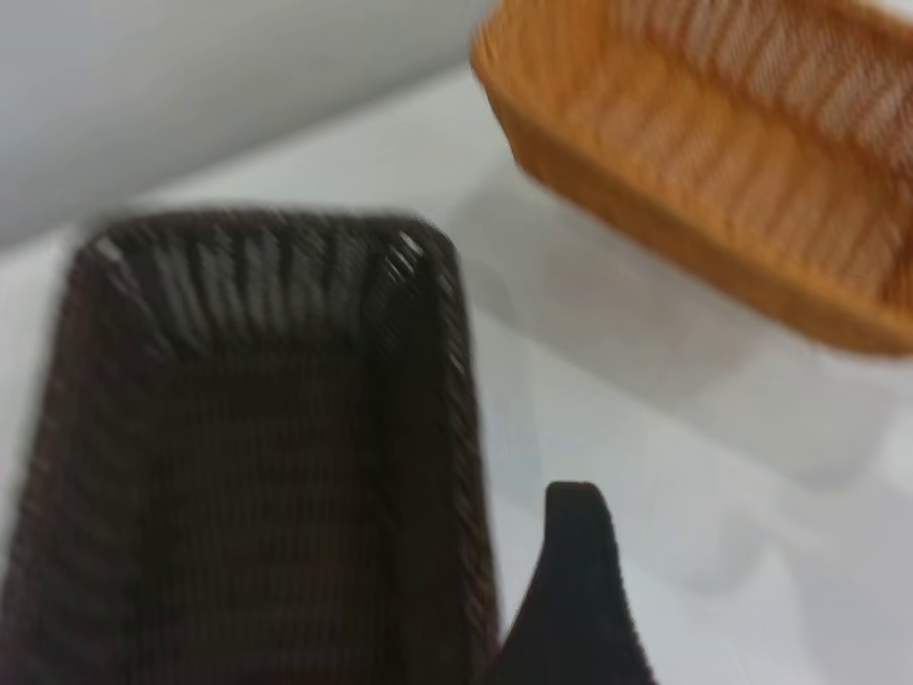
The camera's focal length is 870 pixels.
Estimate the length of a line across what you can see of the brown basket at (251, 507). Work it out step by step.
True size ≈ 19.3 cm
Edges: (34, 448), (477, 448)
Apparent size = 477 − 34 = 443 px
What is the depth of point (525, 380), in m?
0.55
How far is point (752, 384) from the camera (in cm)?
56.4
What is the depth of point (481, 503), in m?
0.40
